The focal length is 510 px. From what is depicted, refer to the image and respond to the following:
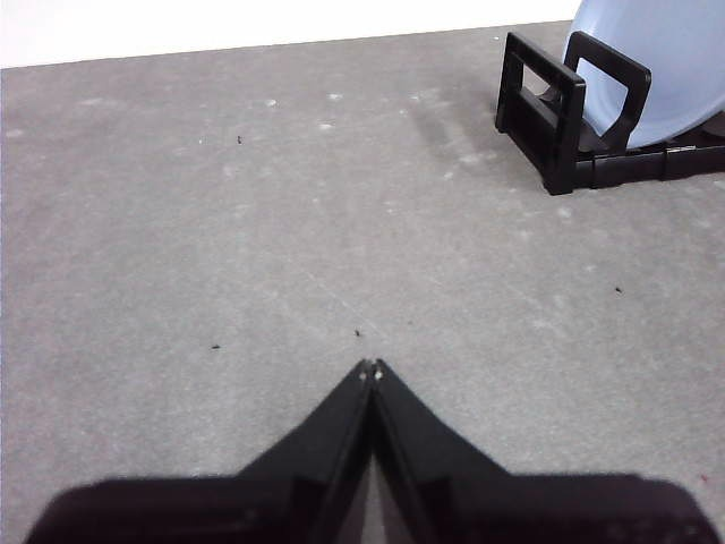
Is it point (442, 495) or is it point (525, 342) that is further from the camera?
point (525, 342)

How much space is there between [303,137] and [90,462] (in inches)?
12.29

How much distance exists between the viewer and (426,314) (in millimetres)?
277

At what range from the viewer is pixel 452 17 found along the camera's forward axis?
684 mm

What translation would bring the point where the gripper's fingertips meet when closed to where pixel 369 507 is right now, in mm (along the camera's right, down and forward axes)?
(-2, 60, 74)

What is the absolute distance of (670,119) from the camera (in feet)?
1.16

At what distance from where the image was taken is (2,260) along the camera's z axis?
0.33 metres

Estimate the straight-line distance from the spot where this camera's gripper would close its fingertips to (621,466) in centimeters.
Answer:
13.8

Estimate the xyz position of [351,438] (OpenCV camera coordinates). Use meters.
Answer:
(-0.004, 0.031, 0.095)

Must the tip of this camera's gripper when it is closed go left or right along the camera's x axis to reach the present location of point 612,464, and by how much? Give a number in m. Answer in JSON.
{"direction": "right", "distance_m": 0.096}

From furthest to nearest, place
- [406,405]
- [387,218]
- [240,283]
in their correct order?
1. [387,218]
2. [240,283]
3. [406,405]

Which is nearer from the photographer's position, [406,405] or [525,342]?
[406,405]

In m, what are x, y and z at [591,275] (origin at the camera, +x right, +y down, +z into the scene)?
(0.126, 0.002, 0.295)

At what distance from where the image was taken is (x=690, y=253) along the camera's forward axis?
12.10 inches

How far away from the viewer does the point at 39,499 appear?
204 mm

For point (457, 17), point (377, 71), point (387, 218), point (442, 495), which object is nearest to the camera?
point (442, 495)

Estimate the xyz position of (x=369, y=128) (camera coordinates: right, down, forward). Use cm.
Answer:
(-0.1, -12.9, 46.1)

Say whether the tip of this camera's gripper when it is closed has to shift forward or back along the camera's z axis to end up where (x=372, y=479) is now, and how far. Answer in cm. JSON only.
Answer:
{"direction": "forward", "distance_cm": 8.4}

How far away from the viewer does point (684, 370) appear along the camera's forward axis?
0.24m

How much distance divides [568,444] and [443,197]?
0.20 m

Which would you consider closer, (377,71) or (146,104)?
(146,104)

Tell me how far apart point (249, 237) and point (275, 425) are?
0.15 m

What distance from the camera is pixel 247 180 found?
1.291ft

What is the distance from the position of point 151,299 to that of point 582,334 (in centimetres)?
23.4

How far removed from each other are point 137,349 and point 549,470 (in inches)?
7.98

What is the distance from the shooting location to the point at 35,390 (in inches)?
9.67

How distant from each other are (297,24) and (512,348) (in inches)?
22.04
